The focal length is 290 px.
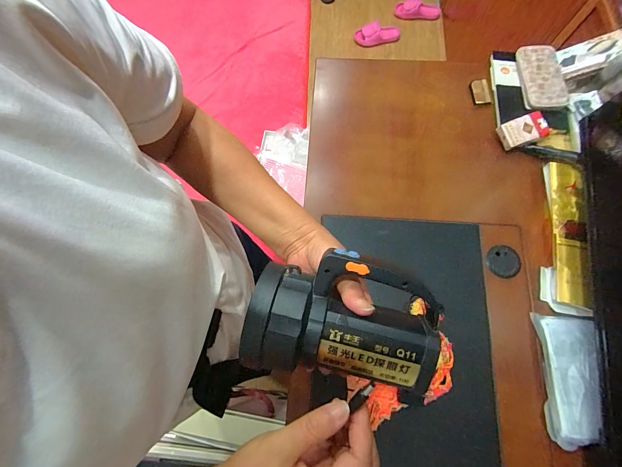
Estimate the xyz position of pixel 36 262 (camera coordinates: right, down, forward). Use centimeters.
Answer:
(-13.5, 1.4, 14.2)

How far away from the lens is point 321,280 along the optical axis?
261 mm

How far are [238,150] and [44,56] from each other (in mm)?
205

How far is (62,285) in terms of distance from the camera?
15.2 centimetres

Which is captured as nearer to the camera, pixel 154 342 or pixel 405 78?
pixel 154 342

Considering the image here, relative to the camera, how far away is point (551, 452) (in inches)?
18.45

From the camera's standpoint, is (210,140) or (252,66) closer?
(210,140)

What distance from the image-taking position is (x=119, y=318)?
0.178 meters

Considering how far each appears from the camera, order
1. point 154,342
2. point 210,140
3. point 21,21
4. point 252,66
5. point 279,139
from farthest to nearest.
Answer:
1. point 252,66
2. point 279,139
3. point 210,140
4. point 154,342
5. point 21,21

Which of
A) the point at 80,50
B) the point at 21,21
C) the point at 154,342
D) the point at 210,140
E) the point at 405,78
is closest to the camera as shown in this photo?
the point at 21,21

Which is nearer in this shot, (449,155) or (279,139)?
(449,155)

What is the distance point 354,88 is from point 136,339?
0.705 metres

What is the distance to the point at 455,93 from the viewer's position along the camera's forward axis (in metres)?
0.687

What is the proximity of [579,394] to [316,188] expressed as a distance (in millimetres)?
579

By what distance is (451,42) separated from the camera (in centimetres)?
188.6

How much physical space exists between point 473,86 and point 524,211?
31.5 cm

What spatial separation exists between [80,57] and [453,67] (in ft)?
2.622

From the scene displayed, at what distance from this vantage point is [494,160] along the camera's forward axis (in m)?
0.630

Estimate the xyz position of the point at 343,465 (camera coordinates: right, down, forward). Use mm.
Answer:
(23, 168, 210)

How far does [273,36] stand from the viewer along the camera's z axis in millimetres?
1861

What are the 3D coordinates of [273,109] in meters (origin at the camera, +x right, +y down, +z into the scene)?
(-0.216, -0.715, 1.675)

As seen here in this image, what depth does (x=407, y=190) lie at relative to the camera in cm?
61.8

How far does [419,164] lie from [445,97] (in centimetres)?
19.7
